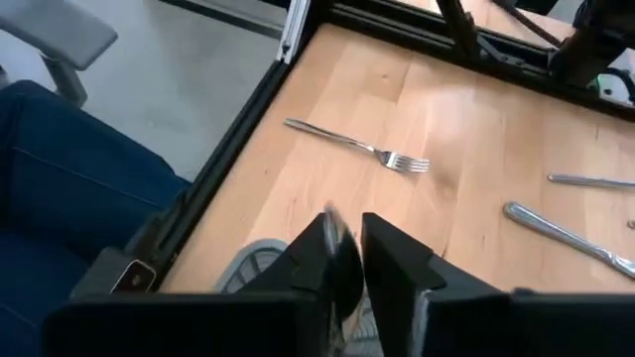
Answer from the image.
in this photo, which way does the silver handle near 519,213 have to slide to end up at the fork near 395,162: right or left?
left
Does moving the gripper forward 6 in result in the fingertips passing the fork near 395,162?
No
